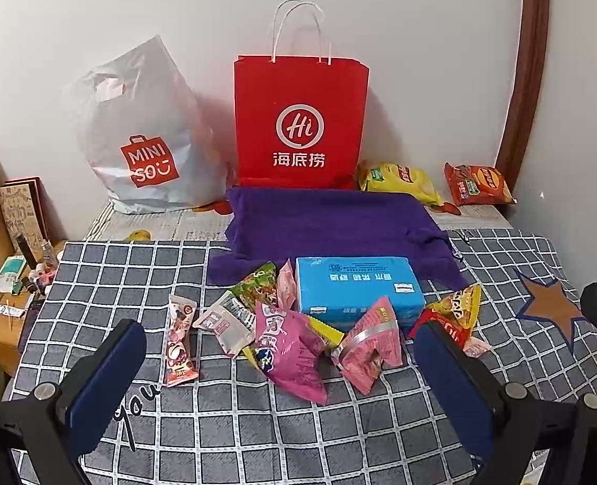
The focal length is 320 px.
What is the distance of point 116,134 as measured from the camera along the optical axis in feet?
1.500

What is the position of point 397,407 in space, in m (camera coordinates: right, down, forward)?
(0.110, 0.181, 0.307)

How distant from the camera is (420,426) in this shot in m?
0.289

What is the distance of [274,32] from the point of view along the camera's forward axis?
53.1 centimetres

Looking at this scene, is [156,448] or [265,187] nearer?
[156,448]

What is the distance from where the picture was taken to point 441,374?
0.291 ft

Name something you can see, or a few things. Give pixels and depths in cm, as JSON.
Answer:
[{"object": "pink triangular packet", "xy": [372, 346], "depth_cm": 32.1}, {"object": "checked cloth", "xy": [234, 432], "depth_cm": 27.2}, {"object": "red paper bag", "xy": [302, 123], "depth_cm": 53.9}, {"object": "magenta packet", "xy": [289, 351], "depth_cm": 30.3}, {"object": "blue box", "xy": [356, 288], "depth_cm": 37.7}, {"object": "purple towel", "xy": [333, 222], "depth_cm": 57.8}]

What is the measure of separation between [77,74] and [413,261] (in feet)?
2.510

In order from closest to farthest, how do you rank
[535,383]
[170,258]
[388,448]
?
[388,448]
[535,383]
[170,258]

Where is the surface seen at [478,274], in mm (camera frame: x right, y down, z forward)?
(306, 57, 482)

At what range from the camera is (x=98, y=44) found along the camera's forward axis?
482 millimetres

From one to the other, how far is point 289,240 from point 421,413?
0.332 metres

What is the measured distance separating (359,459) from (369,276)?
0.218 m

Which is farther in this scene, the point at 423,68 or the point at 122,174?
the point at 423,68

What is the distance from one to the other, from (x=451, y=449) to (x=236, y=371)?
0.258 metres

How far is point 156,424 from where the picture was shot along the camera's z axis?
0.272 metres

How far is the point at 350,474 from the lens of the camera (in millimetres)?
251

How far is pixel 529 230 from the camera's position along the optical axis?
0.686m
